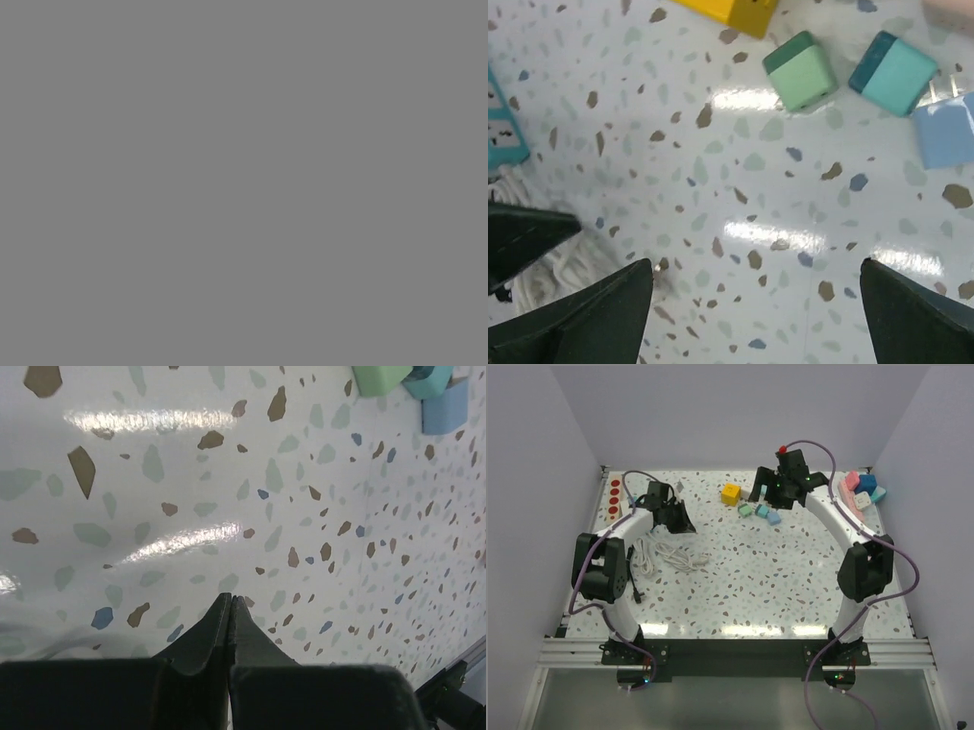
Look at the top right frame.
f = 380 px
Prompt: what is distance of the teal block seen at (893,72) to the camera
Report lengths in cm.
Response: 24.4 cm

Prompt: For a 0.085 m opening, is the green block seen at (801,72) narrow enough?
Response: yes

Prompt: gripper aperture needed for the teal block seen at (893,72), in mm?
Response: 46 mm

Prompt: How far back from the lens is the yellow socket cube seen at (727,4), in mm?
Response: 247 mm

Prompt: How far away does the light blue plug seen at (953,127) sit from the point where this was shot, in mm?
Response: 236 mm

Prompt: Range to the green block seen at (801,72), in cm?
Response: 26.9 cm

